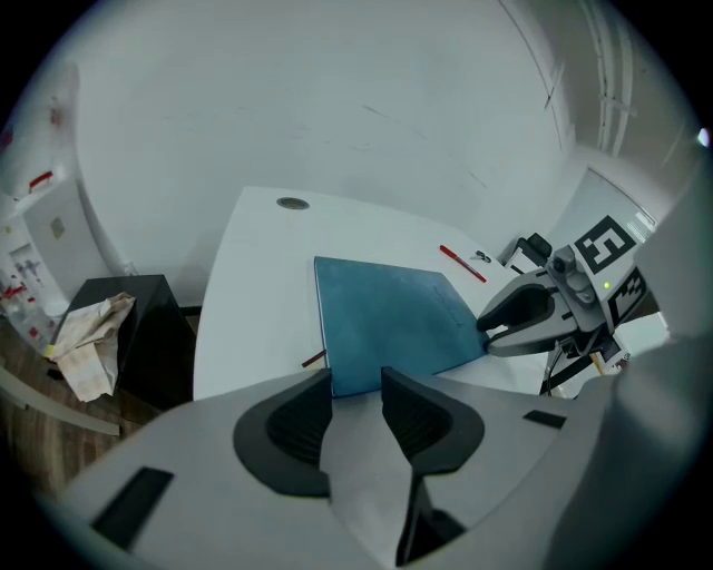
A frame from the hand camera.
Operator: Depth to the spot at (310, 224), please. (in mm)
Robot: The camera is 276mm from the spot at (310, 224).
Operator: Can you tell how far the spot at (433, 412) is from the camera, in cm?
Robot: Close to 5.9cm.
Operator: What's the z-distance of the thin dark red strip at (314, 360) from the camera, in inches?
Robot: 4.7in or so.
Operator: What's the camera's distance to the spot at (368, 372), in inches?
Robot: Around 4.8in.
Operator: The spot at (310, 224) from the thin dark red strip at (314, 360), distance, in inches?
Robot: roughly 9.1in
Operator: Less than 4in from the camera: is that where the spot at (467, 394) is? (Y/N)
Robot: Y.
